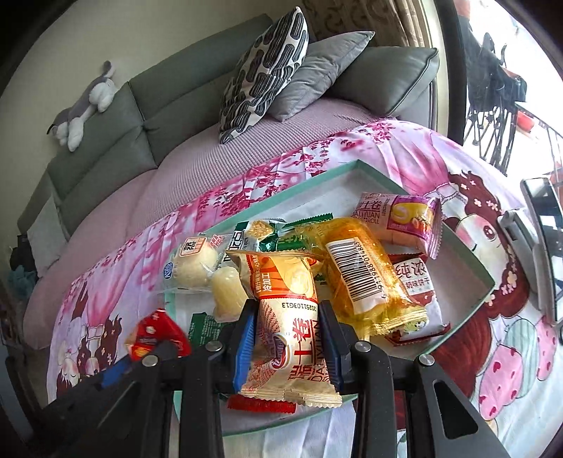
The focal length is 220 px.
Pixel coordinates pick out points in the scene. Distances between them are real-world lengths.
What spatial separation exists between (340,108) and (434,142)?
0.28 meters

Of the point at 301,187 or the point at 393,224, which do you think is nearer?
the point at 393,224

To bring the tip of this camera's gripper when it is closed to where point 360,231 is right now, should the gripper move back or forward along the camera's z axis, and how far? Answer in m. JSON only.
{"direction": "forward", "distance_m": 0.024}

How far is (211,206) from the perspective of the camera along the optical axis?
35.2cm

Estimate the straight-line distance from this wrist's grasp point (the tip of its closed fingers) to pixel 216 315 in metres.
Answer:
0.08

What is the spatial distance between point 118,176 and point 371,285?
1145 millimetres

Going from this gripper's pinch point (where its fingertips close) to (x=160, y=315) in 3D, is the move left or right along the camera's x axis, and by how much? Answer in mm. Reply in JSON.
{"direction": "left", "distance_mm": 90}

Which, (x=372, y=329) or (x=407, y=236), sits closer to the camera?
(x=372, y=329)

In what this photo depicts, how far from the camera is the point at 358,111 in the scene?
0.45 meters

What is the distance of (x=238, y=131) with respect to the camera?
19.07 inches

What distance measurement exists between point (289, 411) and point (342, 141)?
1.339 ft

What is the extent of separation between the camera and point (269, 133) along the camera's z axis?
0.46m

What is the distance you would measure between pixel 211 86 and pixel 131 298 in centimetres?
89.5

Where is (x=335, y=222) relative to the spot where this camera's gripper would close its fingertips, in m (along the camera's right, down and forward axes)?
(0.040, -0.058, 0.042)

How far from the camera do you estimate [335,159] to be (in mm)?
332

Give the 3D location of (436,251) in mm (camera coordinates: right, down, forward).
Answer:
(123, 2, 146)

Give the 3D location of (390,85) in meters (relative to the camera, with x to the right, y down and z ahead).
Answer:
(0.258, -0.398, 0.371)

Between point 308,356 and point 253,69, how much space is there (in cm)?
56.8

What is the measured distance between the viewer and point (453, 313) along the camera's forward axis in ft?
0.45

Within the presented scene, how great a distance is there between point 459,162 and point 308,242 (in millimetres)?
290

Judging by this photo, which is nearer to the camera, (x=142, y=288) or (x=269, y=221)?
(x=269, y=221)

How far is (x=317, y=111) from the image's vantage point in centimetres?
47.3

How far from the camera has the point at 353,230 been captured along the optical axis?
0.15 metres

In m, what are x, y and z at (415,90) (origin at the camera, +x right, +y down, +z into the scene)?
(0.330, -0.401, 0.364)

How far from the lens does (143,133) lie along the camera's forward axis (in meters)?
0.76

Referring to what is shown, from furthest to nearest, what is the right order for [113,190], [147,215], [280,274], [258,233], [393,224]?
[113,190], [147,215], [258,233], [393,224], [280,274]

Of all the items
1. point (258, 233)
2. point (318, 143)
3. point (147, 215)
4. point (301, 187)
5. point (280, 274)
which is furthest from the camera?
point (147, 215)
